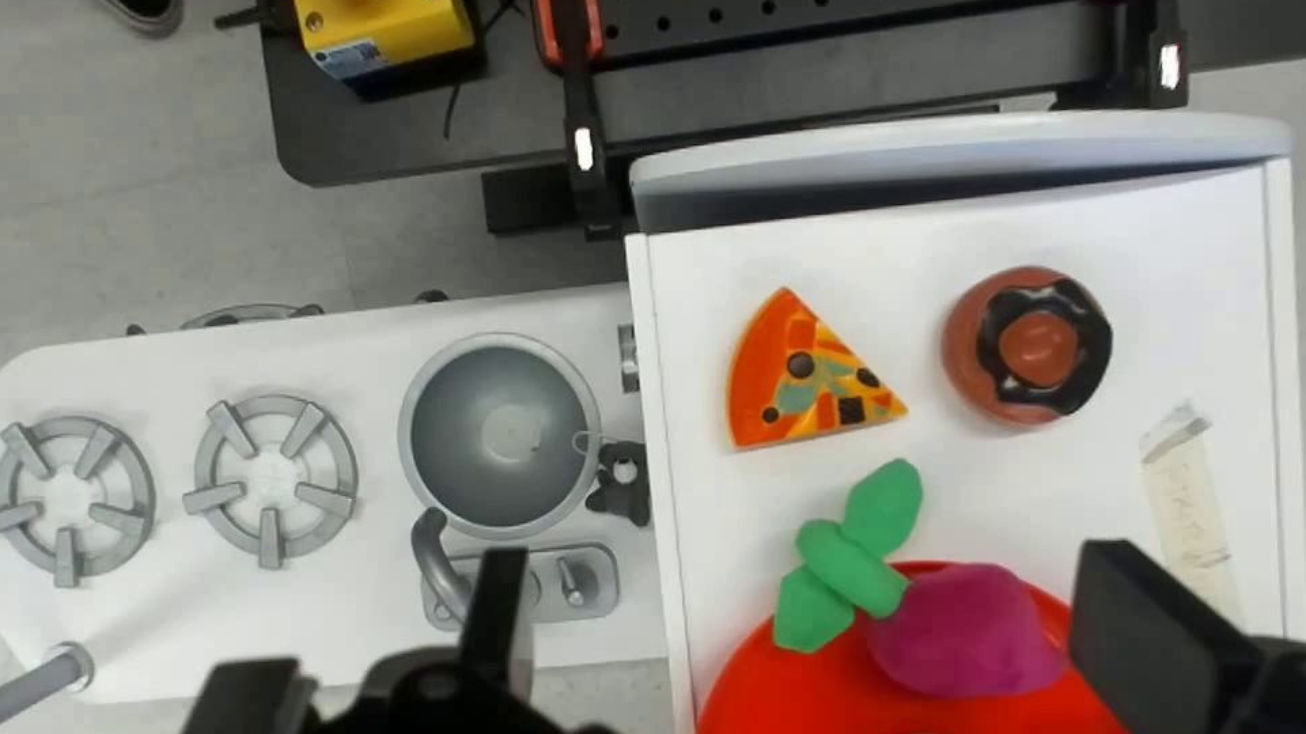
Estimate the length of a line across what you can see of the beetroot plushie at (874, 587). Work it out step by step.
Actual span ≈ 8.9 cm
Opposite edges: (812, 521), (976, 696)
Apparent span = √((976 - 812)² + (696 - 521)²) = 240 px
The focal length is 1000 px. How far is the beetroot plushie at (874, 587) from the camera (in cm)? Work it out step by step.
Distance = focal length · actual span / apparent span = 1000 · 8.9 / 240 = 37.1 cm
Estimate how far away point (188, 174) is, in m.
1.260
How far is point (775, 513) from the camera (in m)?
0.413
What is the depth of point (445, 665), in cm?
11.6
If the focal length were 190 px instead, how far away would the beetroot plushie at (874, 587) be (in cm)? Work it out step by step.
Distance = focal length · actual span / apparent span = 190 · 8.9 / 240 = 7.0 cm
